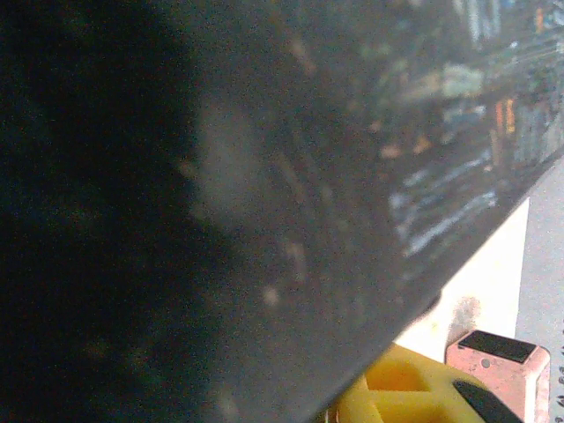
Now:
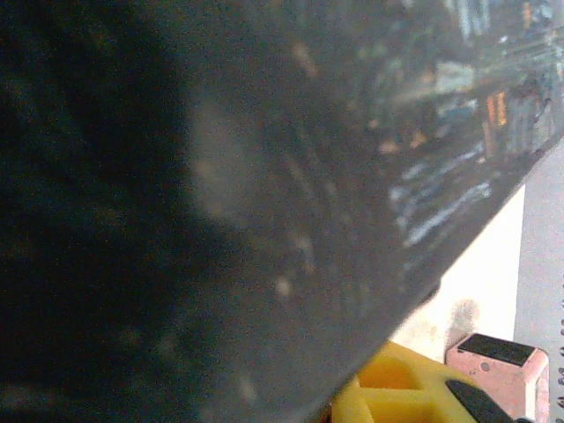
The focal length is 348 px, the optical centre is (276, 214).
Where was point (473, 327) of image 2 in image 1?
[474, 324]
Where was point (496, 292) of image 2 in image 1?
[498, 290]
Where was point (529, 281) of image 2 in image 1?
[531, 280]
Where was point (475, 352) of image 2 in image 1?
[475, 349]
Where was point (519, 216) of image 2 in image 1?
[523, 214]
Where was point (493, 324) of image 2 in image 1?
[494, 322]
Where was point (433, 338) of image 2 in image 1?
[433, 335]
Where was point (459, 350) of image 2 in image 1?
[460, 346]
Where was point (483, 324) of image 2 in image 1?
[484, 322]
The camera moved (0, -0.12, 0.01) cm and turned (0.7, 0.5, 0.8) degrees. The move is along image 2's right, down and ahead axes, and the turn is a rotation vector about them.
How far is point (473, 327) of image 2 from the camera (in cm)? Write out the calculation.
Same point in image 1: (474, 324)
Lens distortion: small
Corrected for the turn = (474, 324) rotated by (-0.7, -0.5, -0.8) degrees = (472, 325)
Shift in y = 325 - 327 = -2 px, too small to triangulate
Depth by eye ≈ 30.9 cm
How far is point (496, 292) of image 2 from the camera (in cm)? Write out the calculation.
Same point in image 1: (498, 290)
Lens distortion: small
Corrected for the turn = (498, 290) rotated by (-0.7, -0.5, -0.8) degrees = (495, 291)
Shift in x = 495 - 496 = -1 px, too small to triangulate
Depth by eye ≈ 36.0 cm
